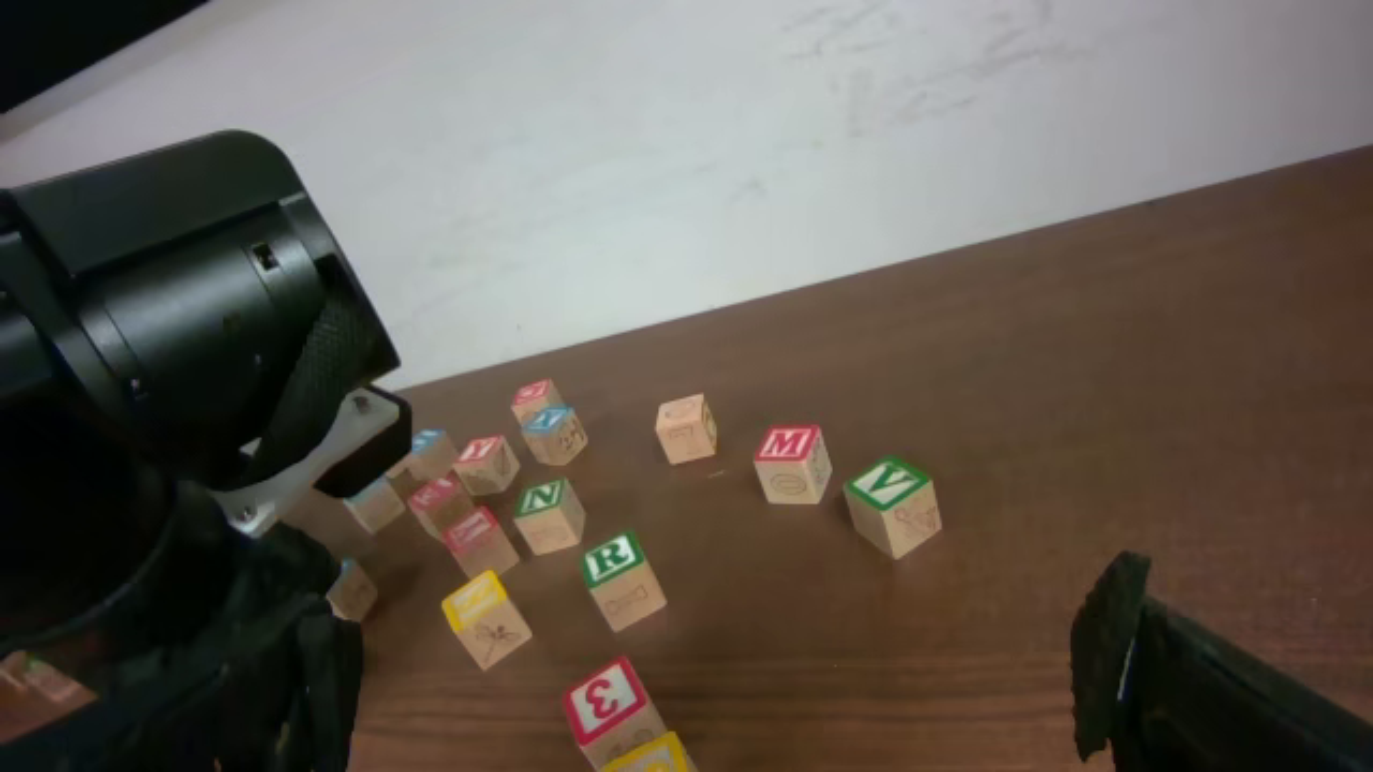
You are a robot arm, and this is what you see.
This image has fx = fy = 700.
**Teleop here, how wide is the cube at <794, 468> so I can set the jaws?**
3.9 cm

**I'm curious how wide the block at <893, 507> is.**
4.3 cm

**how far away is the cube at <794, 468> from the camera in this shot**
36.4 cm

